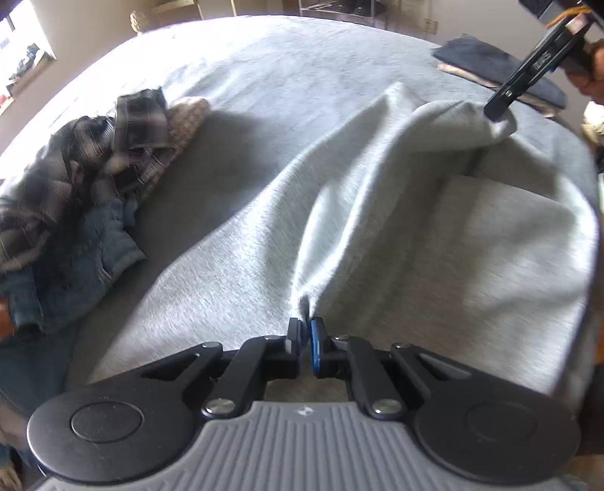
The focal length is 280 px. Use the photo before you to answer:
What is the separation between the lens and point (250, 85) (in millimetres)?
381

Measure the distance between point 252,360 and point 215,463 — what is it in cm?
4.1

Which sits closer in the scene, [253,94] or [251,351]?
[251,351]

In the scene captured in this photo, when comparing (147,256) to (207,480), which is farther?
(147,256)

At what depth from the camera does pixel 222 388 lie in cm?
6.8

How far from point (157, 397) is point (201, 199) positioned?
10.22 inches

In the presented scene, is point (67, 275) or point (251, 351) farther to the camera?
point (67, 275)

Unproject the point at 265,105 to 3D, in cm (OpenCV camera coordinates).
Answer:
(-5.5, -21.9, 34.7)

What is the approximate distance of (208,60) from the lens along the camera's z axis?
45.5cm

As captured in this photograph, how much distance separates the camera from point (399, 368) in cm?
8.6

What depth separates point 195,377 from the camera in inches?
2.85

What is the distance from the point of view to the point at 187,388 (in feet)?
0.220

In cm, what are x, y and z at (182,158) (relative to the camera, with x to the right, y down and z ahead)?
(-15.7, -13.4, 32.1)

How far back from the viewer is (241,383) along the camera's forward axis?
7.1 centimetres

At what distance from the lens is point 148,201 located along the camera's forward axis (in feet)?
0.987

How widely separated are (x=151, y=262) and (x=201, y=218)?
2.79 inches

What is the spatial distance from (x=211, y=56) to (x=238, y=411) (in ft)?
2.170
